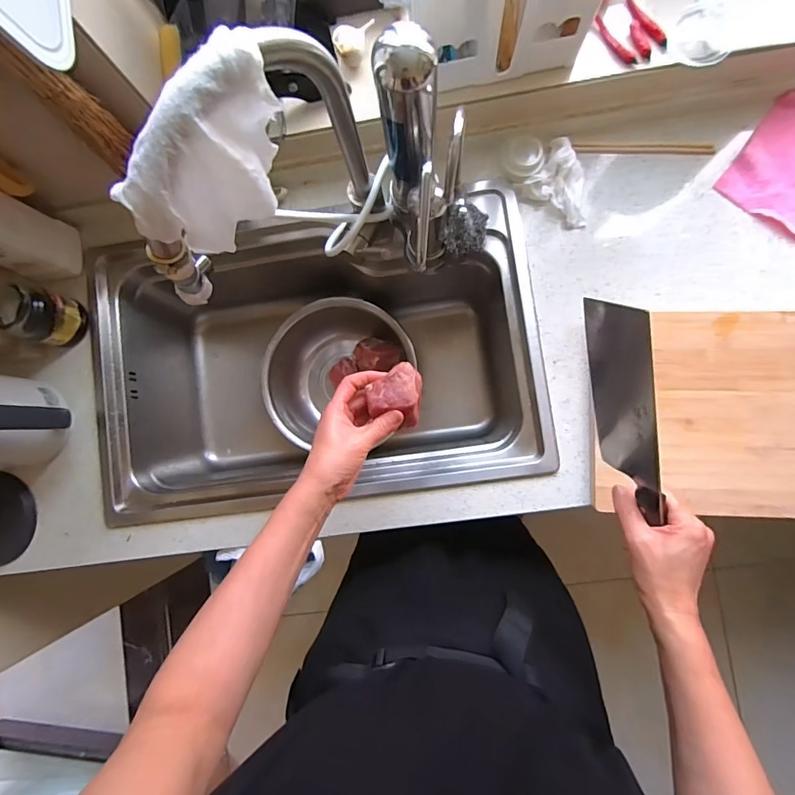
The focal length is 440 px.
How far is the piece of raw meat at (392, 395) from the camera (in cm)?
46.1
